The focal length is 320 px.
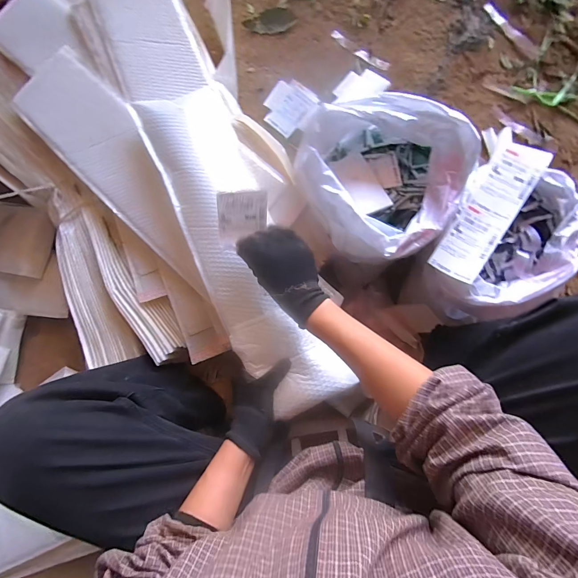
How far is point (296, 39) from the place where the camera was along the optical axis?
32.80 inches

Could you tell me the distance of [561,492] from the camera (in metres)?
0.246

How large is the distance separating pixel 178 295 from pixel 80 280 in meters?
0.216

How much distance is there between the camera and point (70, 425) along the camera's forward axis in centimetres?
38.0

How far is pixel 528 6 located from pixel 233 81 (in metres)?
0.720

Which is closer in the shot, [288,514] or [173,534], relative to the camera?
[288,514]

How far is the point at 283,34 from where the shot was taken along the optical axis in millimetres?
836

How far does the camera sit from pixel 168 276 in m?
0.630

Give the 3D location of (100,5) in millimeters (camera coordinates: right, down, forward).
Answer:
(-390, -586, 655)

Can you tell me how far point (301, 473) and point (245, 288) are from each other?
0.276 metres

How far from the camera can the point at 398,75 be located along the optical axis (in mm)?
786

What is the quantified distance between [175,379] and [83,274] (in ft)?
0.978

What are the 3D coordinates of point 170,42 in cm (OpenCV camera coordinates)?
(-24.2, -50.5, 64.8)

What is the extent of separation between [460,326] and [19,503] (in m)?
0.706

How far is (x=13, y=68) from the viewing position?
693 millimetres

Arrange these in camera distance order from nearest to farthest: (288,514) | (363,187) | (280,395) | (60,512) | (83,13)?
(288,514), (60,512), (280,395), (363,187), (83,13)

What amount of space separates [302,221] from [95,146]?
44.7cm

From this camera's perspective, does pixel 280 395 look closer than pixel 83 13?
Yes

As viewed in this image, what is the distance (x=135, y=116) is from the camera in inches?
23.06

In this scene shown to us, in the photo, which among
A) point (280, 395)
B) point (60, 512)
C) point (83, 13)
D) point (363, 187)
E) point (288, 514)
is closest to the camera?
point (288, 514)

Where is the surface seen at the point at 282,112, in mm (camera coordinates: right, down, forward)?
(-15, -453, 816)

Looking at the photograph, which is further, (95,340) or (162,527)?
(95,340)

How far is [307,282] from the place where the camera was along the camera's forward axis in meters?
0.427
